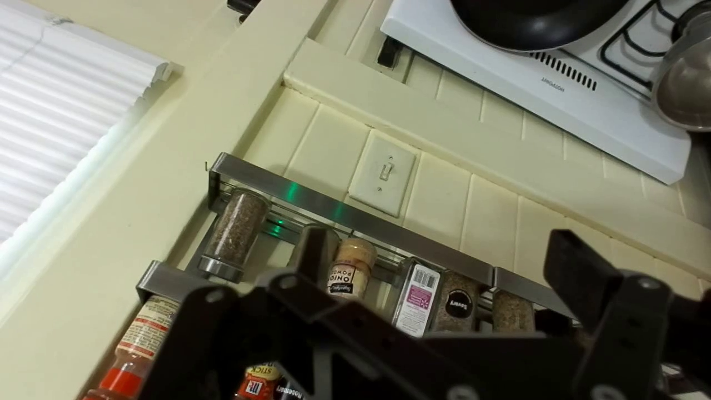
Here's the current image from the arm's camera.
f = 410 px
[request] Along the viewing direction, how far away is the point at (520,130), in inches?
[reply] 27.6 in, roughly.
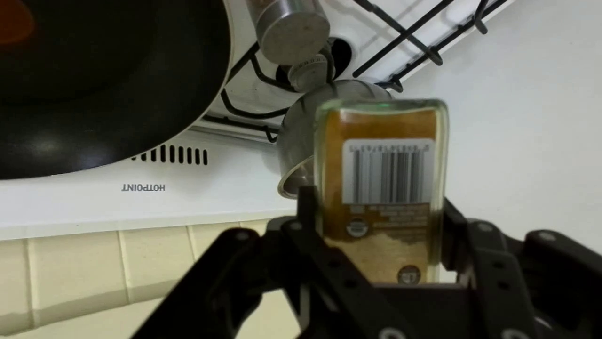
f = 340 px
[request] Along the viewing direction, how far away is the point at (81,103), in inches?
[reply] 10.1 in, roughly.
